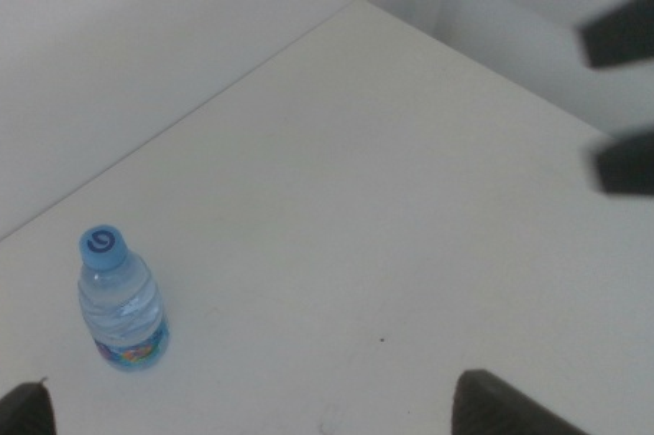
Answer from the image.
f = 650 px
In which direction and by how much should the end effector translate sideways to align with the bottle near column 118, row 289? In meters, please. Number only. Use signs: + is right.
-0.086
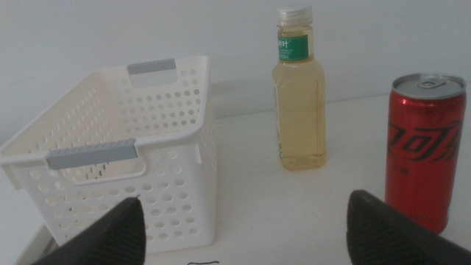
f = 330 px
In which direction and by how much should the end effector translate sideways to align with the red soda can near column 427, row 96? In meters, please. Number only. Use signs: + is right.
0.141
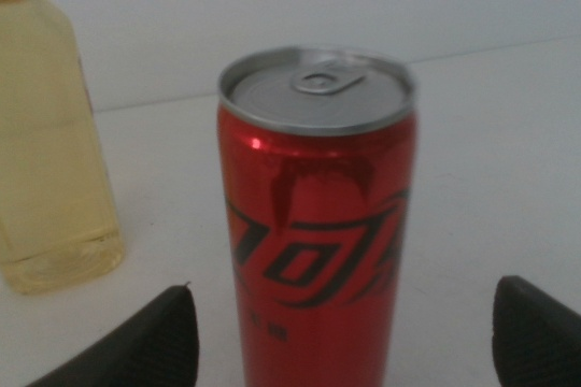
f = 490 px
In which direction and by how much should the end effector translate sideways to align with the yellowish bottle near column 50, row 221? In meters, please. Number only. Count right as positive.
-0.138
